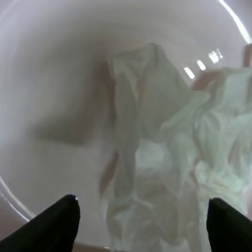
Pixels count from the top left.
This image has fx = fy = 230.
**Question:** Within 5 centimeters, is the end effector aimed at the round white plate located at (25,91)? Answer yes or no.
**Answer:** no

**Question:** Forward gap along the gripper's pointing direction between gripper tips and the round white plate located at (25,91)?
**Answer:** 4 centimeters

